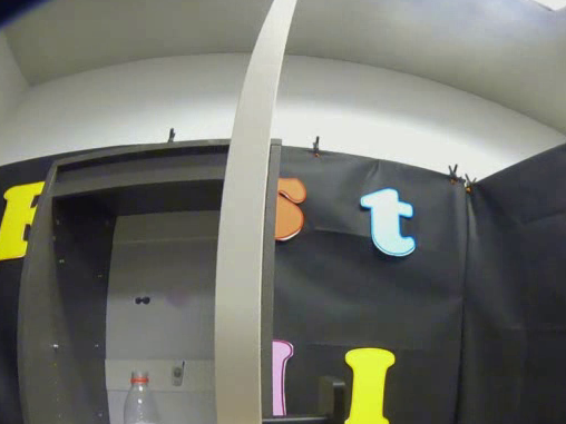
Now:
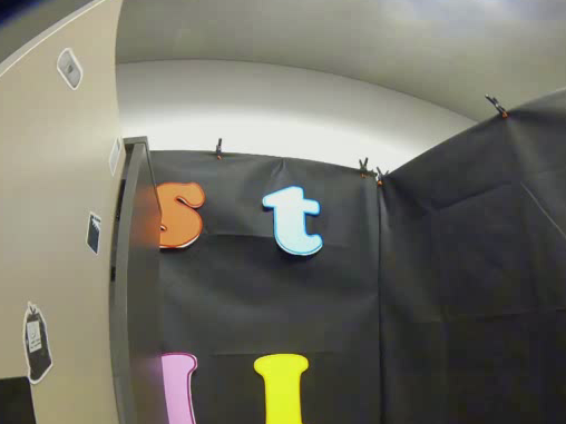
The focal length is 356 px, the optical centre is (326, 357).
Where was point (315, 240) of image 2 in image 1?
[409, 243]
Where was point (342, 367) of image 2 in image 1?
[425, 365]
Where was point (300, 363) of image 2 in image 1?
[387, 358]
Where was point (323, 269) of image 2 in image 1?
[414, 271]
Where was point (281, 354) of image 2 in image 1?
[370, 348]
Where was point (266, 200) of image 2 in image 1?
[364, 201]
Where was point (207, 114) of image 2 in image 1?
[301, 108]
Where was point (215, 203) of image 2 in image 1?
[315, 199]
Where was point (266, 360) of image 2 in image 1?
[357, 352]
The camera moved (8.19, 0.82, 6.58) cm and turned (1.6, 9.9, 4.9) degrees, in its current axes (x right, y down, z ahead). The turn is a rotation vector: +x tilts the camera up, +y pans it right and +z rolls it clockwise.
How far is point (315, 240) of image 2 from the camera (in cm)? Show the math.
In image 1: (409, 243)
Lens distortion: too large to triangulate
Estimated depth: about 114.3 cm
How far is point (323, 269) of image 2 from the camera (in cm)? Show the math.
In image 1: (414, 271)
Lens distortion: too large to triangulate
Estimated depth: about 116.3 cm
